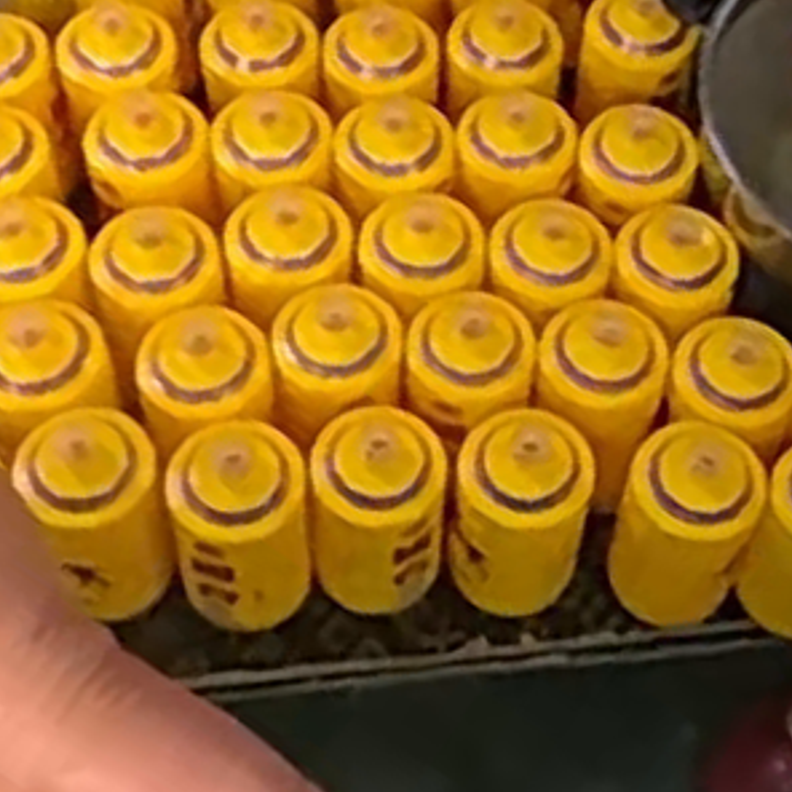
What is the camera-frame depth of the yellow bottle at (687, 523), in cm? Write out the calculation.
Edge pixels: (686, 420), (686, 626)
True size across the view: about 14.1 cm
Size in pixels = 626 - 420 = 206 px
Focal length: about 1700 px
Distance = focal length * true size / size in pixels = 1700 * 14.1 / 206 = 116.4 cm
